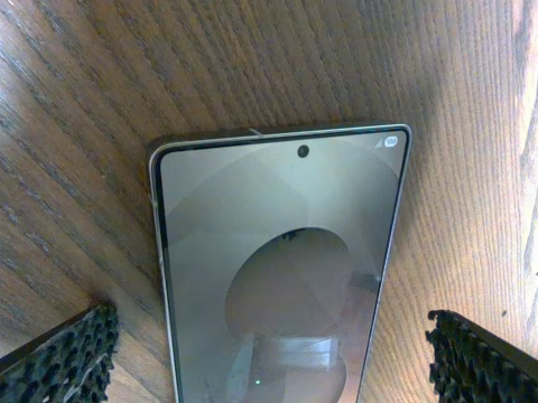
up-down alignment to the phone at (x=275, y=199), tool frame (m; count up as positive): 0.027
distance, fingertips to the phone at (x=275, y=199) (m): 0.035
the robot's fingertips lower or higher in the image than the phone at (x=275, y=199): lower
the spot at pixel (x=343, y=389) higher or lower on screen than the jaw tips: lower
